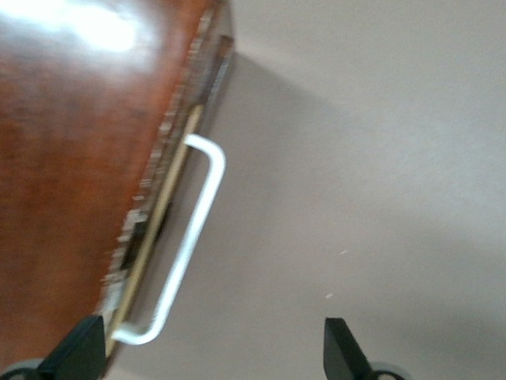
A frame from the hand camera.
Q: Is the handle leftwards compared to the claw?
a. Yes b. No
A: a
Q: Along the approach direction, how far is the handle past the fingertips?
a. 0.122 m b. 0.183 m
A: a
